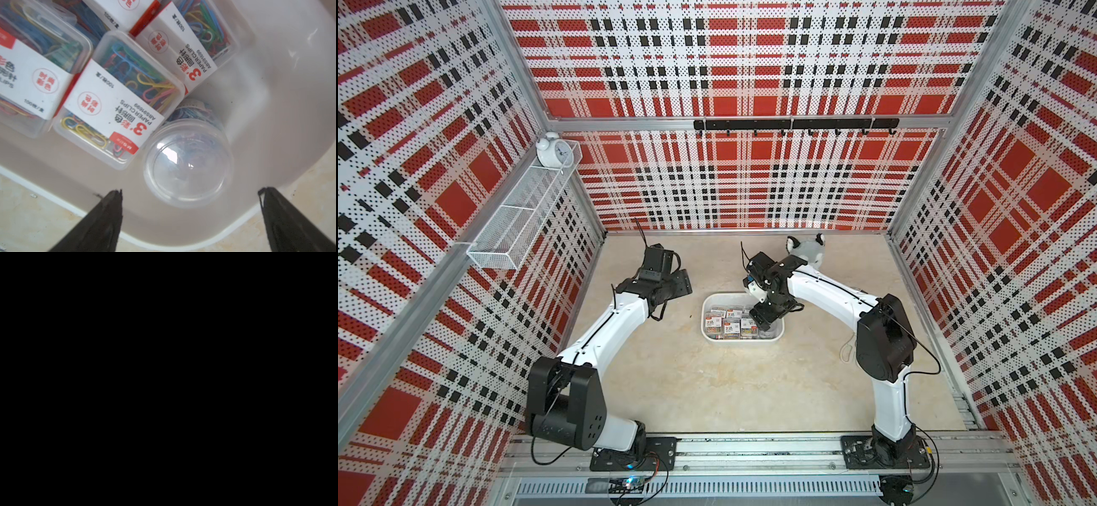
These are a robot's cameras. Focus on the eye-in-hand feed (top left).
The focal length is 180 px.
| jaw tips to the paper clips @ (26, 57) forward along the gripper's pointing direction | 3.0 cm |
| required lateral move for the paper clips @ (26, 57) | left |
